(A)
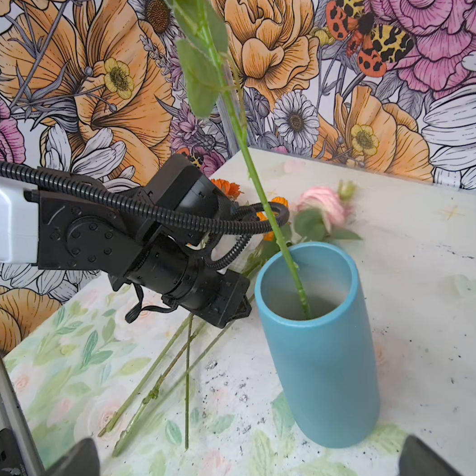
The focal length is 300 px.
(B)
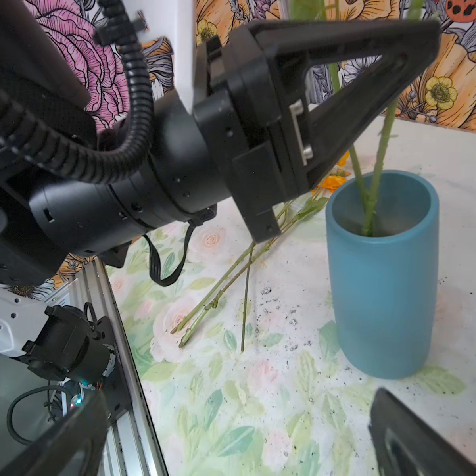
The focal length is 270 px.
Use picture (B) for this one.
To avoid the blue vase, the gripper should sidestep left.
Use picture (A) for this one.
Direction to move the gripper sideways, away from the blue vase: left.
